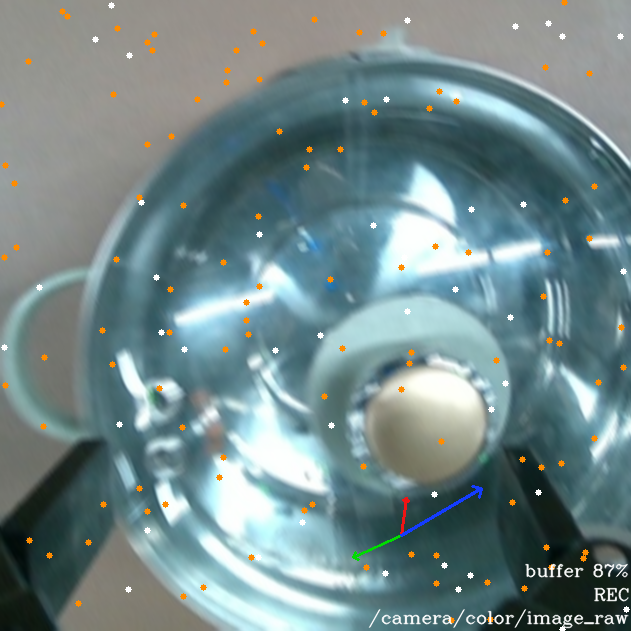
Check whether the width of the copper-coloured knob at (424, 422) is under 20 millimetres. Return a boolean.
false
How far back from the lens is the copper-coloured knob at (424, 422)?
around 193 millimetres
